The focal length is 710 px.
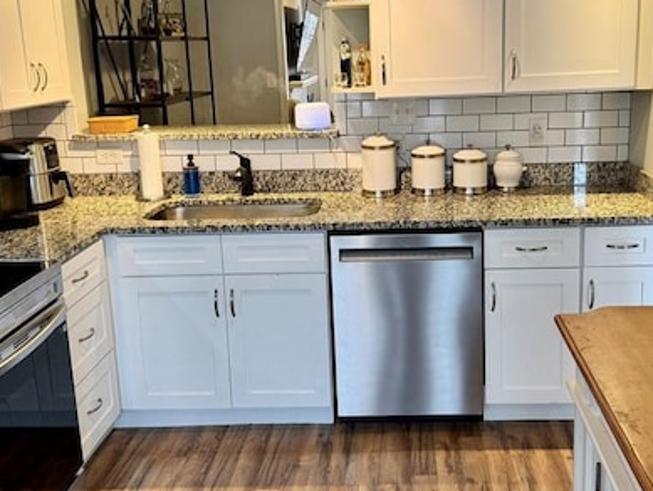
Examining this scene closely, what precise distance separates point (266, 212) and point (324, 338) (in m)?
0.72

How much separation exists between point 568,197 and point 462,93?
0.65 metres

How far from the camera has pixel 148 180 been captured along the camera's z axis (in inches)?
131

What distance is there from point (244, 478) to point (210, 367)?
1.61ft

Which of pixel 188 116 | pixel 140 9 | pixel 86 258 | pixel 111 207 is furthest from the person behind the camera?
pixel 188 116

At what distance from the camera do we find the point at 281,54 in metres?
6.07

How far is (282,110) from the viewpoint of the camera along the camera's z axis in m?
6.19

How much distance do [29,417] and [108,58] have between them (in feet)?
7.68

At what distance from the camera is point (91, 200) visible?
11.3 feet

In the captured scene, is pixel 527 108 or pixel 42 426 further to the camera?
pixel 527 108

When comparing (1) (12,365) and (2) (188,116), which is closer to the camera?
(1) (12,365)

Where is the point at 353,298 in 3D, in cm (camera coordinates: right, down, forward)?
(11, 21, 289)

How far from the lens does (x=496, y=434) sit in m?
2.95

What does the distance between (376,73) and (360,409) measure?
1.43 m

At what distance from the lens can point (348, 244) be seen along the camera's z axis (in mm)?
2832

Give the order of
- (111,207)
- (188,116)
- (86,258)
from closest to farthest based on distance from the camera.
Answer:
(86,258) → (111,207) → (188,116)

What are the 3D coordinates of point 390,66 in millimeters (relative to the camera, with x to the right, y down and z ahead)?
(274, -766, 2986)

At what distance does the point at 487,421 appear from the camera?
304 centimetres

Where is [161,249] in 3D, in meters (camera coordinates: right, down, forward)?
(-0.66, 0.01, 2.93)

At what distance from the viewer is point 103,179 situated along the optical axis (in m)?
3.50

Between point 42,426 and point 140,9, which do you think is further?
point 140,9

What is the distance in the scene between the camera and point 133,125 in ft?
11.4

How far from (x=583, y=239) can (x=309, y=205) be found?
1.22 m
